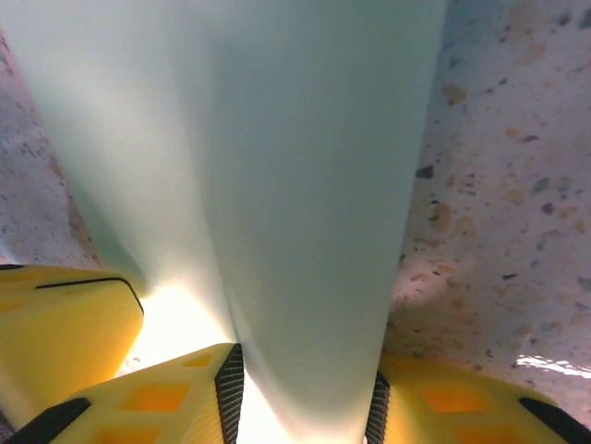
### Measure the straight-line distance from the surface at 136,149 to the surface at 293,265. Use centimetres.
4.1 cm.

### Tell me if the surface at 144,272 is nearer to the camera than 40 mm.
No.

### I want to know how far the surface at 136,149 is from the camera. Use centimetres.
7.6 cm.

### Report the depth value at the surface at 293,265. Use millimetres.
75 mm.

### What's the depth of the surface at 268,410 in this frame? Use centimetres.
10.8 cm.

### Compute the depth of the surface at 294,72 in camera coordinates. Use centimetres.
5.5 cm.

